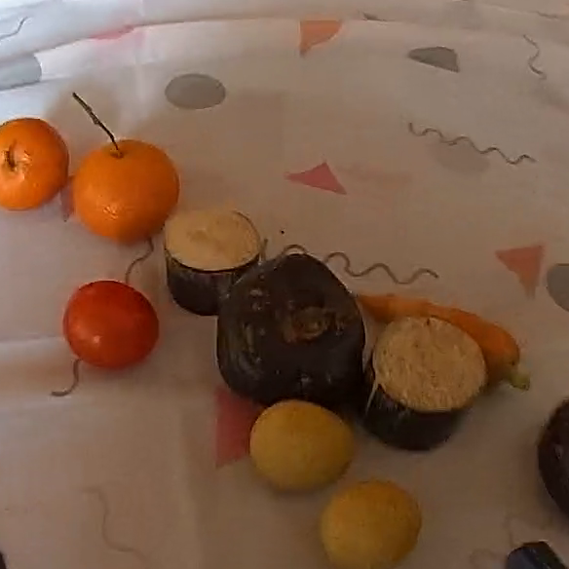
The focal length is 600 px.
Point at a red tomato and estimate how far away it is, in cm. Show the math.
Pixel: (110, 324)
Edges: (62, 325), (160, 325)
Size in pixels = 160 − 62 = 98 px
Real size ≈ 3.0 cm
Distance = focal length × real size ÷ size in pixels = 600 × 3.0 ÷ 98 = 18.4 cm
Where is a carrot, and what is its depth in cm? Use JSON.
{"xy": [453, 317], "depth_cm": 18.8}
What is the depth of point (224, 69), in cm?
28.1
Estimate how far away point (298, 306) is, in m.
0.177
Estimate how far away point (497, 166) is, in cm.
26.5
